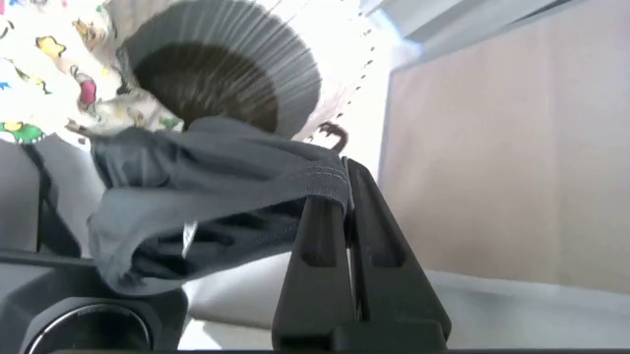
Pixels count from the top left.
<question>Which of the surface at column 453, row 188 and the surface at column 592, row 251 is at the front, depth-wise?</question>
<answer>surface at column 592, row 251</answer>
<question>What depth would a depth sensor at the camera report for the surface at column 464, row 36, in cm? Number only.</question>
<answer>126.1</answer>
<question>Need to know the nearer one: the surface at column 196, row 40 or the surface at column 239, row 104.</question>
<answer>surface at column 196, row 40</answer>
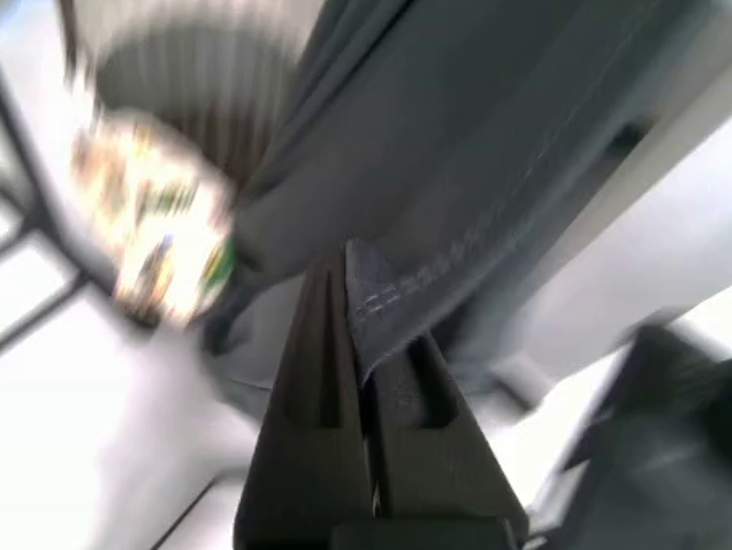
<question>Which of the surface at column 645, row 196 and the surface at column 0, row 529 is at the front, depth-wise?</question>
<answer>surface at column 645, row 196</answer>
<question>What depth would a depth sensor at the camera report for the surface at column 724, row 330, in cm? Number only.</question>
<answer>104.8</answer>
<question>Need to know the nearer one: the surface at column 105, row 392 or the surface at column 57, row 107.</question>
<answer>surface at column 105, row 392</answer>
